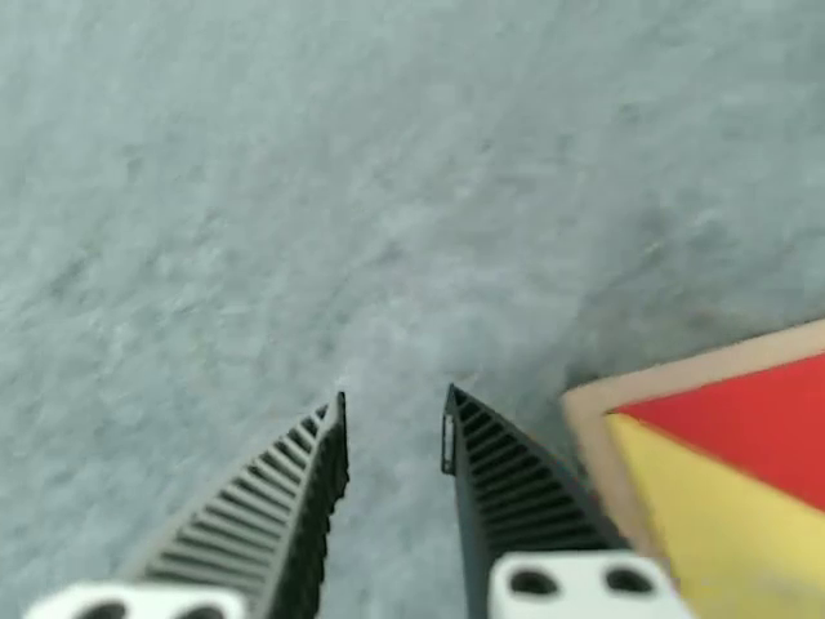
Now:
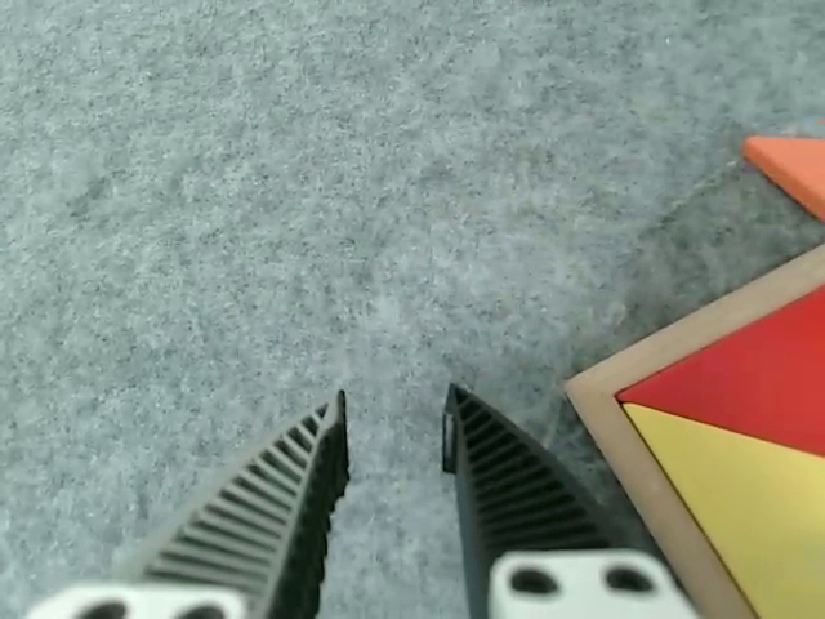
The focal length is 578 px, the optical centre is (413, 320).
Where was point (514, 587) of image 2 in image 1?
on the gripper
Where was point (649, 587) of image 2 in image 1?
on the gripper
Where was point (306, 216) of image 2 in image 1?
[275, 290]
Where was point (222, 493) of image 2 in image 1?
on the gripper
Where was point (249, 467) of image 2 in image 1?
on the gripper
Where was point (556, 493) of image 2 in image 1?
on the gripper
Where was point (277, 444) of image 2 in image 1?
on the gripper
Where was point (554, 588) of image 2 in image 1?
on the gripper
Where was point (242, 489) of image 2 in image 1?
on the gripper
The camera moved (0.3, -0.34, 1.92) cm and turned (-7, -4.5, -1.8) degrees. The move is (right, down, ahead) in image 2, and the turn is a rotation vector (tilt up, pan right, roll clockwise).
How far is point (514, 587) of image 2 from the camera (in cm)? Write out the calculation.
Same point in image 1: it moves with the camera, so can't triangulate
Depth by eye ≈ 7.2 cm
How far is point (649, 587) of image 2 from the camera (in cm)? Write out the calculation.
Same point in image 1: it moves with the camera, so can't triangulate
Depth by eye ≈ 7.1 cm
